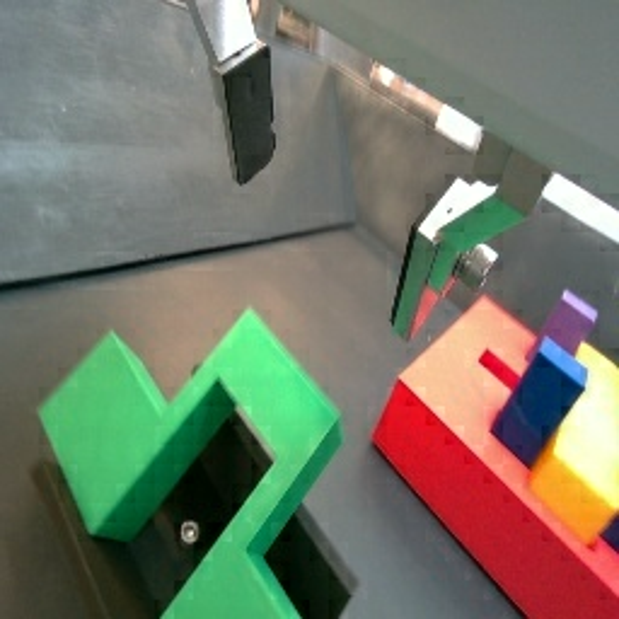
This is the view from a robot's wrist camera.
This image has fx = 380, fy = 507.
**Question:** how far away is the spot at pixel (228, 586) from the spot at pixel (496, 288)
[mm] No need to be exact.
**Answer:** 471 mm

**Question:** How much distance separates the camera from the spot at pixel (542, 581)? [mm] No need to be exact.
**Answer:** 230 mm

**Question:** What's the camera's distance to the spot at pixel (114, 228)? [mm] No need to be exact.
**Answer:** 324 mm

**Question:** Depth to the spot at pixel (496, 288), please. [mm] No need to be exact.
**Answer:** 502 mm

**Question:** What is the depth value of the spot at pixel (342, 586)? [mm] No need to be exact.
**Answer:** 162 mm

**Question:** how far away is the spot at pixel (73, 107) from the spot at pixel (542, 581)
[mm] No need to be exact.
**Answer:** 431 mm

**Question:** How far does the camera sit from the spot at pixel (434, 436)? [mm] No need to be exact.
**Answer:** 261 mm

**Question:** Do you think the spot at pixel (228, 586) or the spot at pixel (73, 107) is closer to the camera?
**Answer:** The spot at pixel (228, 586)

